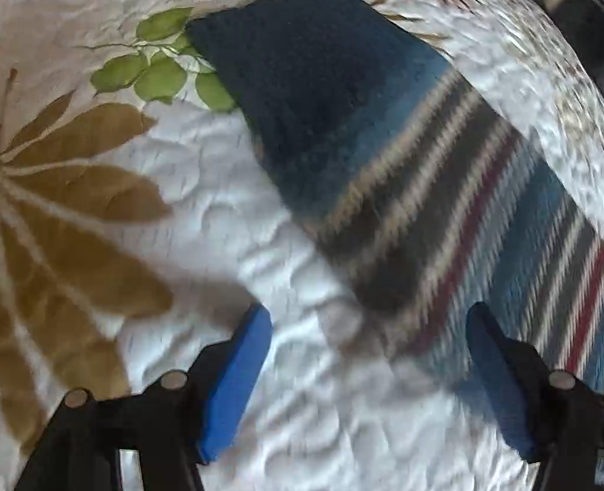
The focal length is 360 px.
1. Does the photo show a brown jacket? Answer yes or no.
no
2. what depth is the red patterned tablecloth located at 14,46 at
no red patterned tablecloth in view
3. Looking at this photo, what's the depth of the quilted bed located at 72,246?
approx. 114 mm
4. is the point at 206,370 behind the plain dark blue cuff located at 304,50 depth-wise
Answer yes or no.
no
